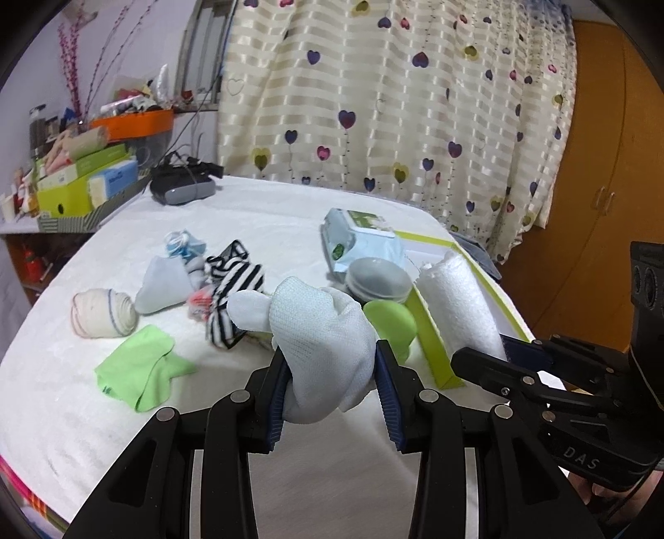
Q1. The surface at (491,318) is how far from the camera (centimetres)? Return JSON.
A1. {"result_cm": 12.2}

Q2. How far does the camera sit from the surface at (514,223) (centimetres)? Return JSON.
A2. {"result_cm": 87.1}

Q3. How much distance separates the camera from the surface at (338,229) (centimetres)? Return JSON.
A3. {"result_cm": 35.0}

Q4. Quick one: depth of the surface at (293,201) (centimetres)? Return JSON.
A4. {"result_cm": 53.4}

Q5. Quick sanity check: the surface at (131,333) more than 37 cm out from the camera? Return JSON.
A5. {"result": false}

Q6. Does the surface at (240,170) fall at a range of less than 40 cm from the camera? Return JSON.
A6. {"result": false}

